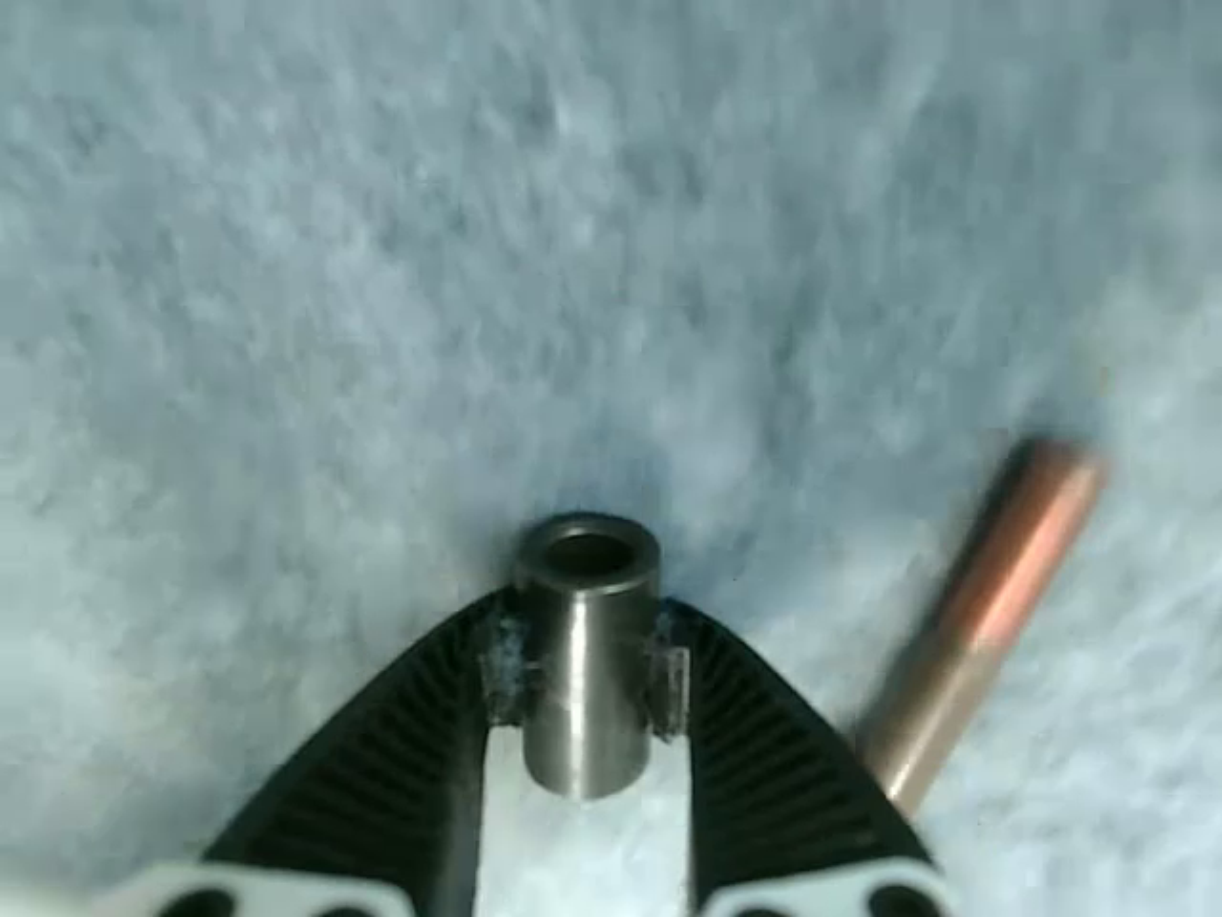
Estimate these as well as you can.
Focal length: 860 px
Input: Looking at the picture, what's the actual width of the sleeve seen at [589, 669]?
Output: 1.7 cm
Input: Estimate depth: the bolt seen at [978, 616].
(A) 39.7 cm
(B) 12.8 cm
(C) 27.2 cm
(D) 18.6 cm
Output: B
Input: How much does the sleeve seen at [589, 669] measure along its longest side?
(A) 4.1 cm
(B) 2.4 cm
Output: A
